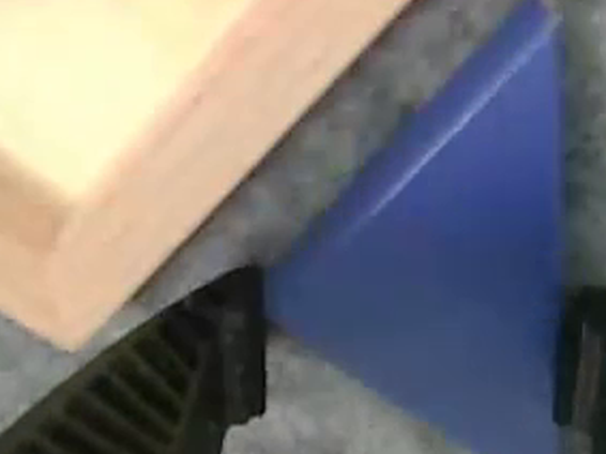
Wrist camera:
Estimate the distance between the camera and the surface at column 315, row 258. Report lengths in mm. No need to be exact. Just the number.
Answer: 107
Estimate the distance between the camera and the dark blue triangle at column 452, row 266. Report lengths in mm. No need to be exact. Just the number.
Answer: 106
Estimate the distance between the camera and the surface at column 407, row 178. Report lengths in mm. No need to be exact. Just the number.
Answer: 100
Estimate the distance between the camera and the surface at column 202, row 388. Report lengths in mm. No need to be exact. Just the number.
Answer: 104
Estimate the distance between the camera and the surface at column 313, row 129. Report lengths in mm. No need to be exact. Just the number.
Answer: 108
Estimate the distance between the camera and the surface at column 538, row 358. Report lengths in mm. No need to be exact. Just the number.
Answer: 112
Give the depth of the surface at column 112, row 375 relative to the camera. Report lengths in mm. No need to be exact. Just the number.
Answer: 101
